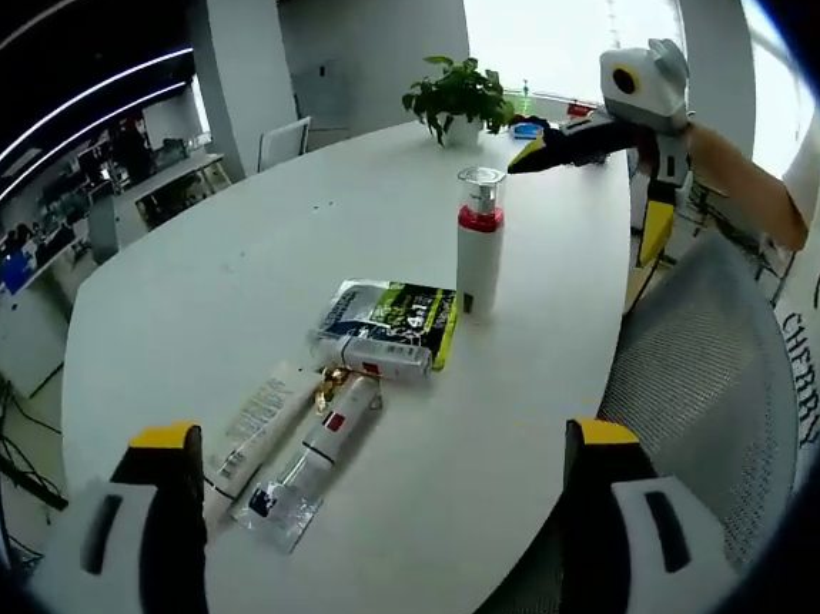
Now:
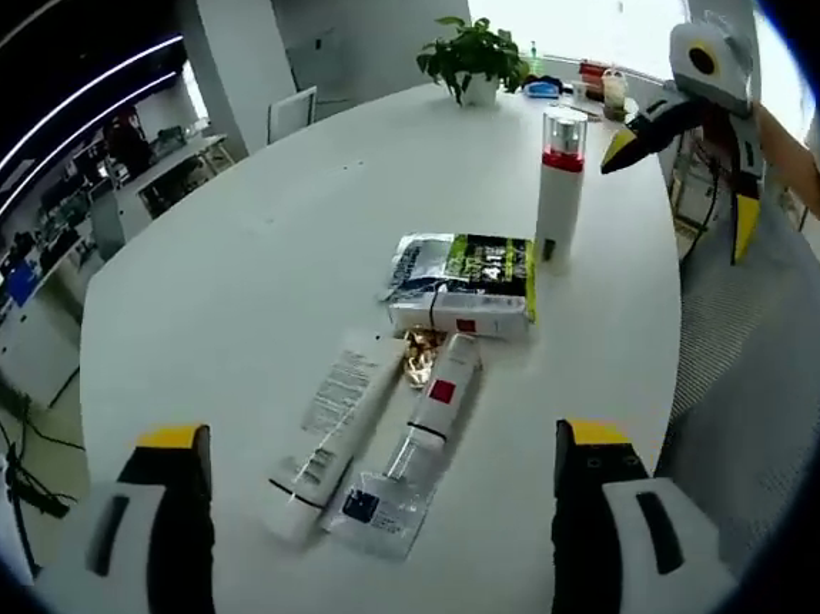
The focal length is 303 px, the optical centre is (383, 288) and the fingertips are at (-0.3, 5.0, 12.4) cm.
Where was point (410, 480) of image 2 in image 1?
[300, 490]
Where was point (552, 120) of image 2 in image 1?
[468, 182]
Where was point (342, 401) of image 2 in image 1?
[259, 417]
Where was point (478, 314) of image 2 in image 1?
[380, 360]
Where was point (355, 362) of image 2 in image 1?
[276, 388]
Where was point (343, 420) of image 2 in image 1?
[257, 433]
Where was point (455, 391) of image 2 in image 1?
[343, 424]
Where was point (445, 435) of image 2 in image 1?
[333, 459]
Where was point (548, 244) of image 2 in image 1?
[467, 298]
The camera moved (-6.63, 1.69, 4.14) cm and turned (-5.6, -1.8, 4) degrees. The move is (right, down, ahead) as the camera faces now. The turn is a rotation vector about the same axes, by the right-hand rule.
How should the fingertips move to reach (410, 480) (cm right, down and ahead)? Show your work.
Match in image 1: (300, 490)
Lens distortion: too large to triangulate
Depth ~ 16.8 cm
Right of the camera ~ 1.7 cm
Down from the camera ~ 12.5 cm
Offset = (right, down, depth) - fingertips = (1.7, 12.5, 16.8) - (-0.3, 5.0, 12.4) = (2.0, 7.5, 4.4) cm
Would closing now pinch that exact spot? no
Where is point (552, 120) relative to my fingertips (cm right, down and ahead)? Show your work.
Match in image 1: (468, 182)
Lens distortion: too large to triangulate
Depth ~ 18.5 cm
Right of the camera ~ 13.4 cm
Down from the camera ~ -13.4 cm
Offset = (right, down, depth) - fingertips = (13.4, -13.4, 18.5) - (-0.3, 5.0, 12.4) = (13.7, -18.4, 6.1) cm
Would closing now pinch that exact spot? no
